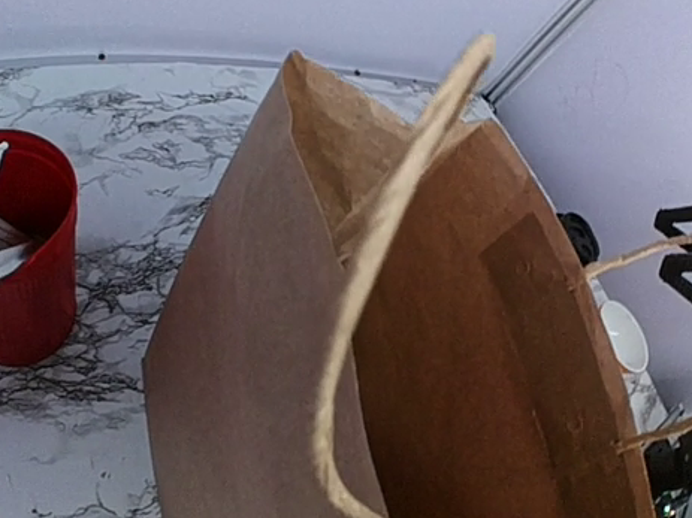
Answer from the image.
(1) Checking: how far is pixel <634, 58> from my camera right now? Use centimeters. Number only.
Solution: 75.9
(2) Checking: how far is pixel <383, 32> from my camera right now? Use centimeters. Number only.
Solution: 75.6
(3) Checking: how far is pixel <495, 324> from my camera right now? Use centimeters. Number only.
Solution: 22.6
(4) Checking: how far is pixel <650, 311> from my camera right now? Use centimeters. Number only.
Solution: 78.2
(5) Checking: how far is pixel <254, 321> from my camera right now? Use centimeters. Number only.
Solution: 17.5
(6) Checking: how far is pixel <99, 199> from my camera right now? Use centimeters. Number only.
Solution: 45.7
